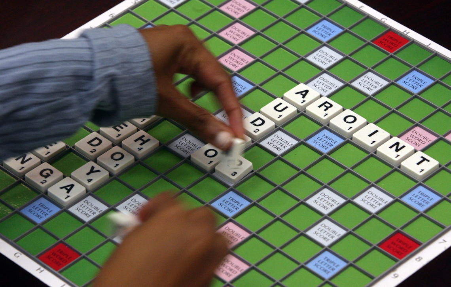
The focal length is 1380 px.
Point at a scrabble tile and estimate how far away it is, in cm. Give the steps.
Position in the image: (370, 136)
Edges: (352, 137), (389, 136)
Size in pixels = sqrt((389 - 352)^2 + (137 - 136)^2) = 37 px
True size ≈ 2.6 cm
Depth = focal length * true size / size in pixels = 1380 * 2.6 / 37 = 97.0 cm
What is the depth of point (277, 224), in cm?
91.2
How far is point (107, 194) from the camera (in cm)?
93.4
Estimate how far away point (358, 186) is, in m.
0.932
